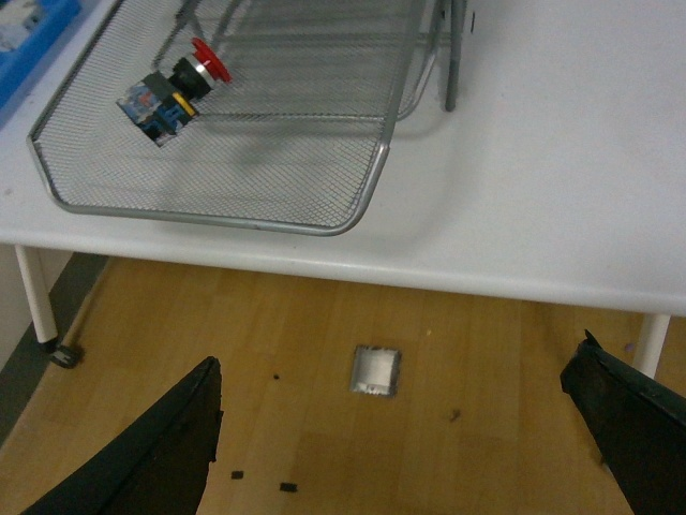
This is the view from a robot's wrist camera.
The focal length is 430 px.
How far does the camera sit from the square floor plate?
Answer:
107.5 cm.
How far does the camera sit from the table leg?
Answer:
117.0 cm.
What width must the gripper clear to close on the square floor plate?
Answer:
11.3 cm.
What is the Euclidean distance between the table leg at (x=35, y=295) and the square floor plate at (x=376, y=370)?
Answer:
95.7 cm.
